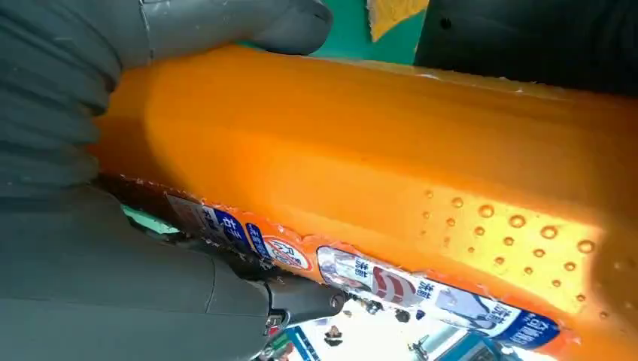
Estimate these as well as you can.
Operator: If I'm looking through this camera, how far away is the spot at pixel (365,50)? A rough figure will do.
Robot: The spot at pixel (365,50) appears at a camera distance of 0.44 m.
